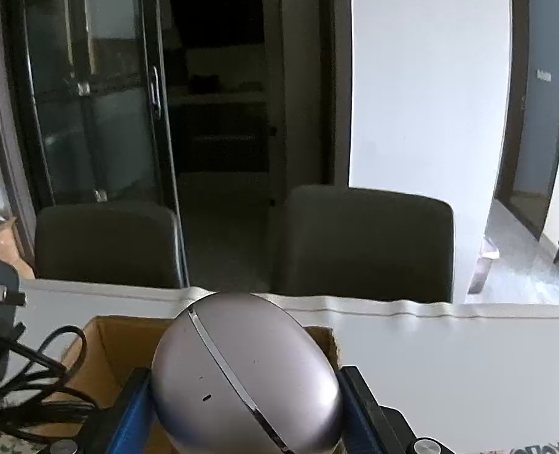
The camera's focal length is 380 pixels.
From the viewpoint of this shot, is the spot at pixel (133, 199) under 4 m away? yes
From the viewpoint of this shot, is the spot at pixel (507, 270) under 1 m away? no
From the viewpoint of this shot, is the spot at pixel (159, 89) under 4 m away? yes
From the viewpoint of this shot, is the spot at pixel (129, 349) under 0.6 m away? yes
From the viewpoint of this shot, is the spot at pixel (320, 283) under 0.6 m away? no
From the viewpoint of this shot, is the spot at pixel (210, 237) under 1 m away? no
